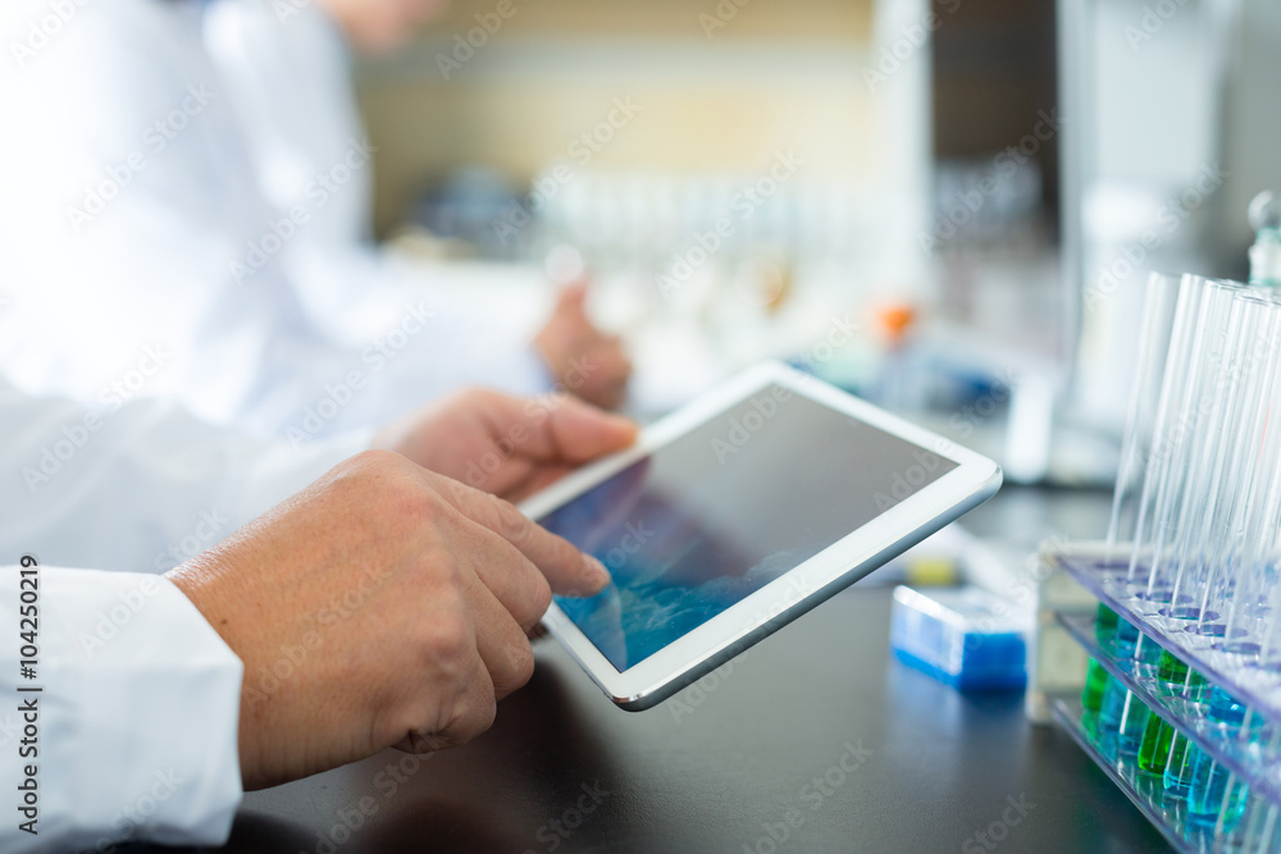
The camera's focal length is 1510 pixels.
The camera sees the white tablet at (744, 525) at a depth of 0.61 m.
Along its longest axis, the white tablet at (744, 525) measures 0.17 m.
